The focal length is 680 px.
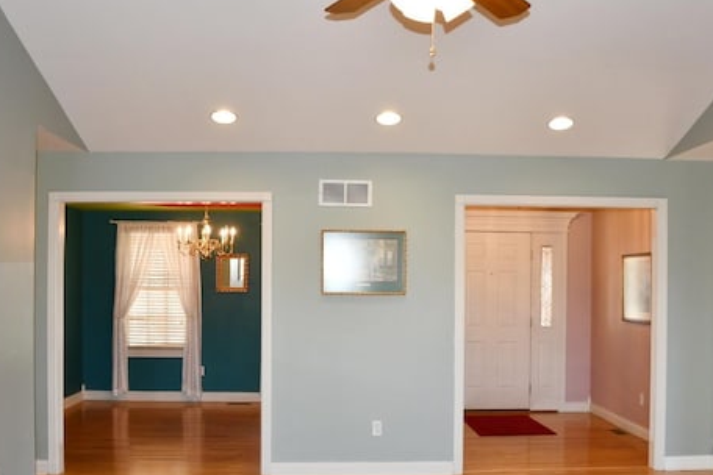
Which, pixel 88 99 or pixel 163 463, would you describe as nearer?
pixel 88 99

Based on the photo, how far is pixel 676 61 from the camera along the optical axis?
4410mm

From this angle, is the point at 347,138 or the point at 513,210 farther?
the point at 513,210

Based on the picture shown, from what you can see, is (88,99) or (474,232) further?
(474,232)

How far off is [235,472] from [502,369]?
369 centimetres

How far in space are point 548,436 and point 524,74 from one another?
3.73 meters

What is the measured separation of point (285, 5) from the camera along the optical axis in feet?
13.1

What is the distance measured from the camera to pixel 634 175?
541 centimetres

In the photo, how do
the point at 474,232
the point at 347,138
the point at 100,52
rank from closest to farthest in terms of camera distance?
1. the point at 100,52
2. the point at 347,138
3. the point at 474,232

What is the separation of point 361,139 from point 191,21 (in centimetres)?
159

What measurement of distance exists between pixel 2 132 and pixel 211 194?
5.21ft

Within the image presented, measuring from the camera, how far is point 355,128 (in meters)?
5.08

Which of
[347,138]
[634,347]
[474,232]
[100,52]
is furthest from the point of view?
[474,232]

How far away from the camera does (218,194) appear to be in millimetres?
5342

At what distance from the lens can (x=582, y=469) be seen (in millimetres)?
5400

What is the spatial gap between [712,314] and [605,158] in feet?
5.11

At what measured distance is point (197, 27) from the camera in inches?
163

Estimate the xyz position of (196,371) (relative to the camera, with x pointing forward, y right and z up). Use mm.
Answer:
(8643, -2044, -1712)

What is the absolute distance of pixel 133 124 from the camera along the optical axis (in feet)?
16.5

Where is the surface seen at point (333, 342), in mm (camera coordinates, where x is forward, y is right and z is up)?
(5268, -176, -828)

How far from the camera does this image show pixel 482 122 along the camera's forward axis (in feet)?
16.4

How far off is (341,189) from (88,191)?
6.47ft

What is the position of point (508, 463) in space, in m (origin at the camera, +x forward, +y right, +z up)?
(5.57, 1.29, -1.90)
